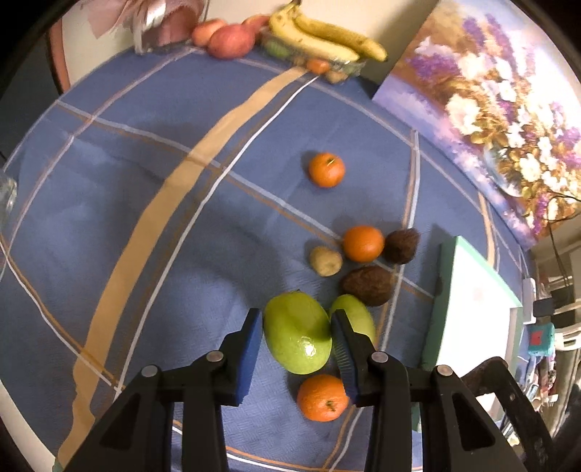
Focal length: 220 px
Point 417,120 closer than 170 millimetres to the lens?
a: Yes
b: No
b
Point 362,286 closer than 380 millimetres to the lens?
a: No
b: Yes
b
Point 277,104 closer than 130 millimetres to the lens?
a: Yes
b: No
b
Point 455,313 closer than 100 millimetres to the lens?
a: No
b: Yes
a
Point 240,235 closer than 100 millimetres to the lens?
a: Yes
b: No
b
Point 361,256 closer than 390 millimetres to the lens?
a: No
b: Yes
b
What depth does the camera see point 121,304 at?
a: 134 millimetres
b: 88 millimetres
a
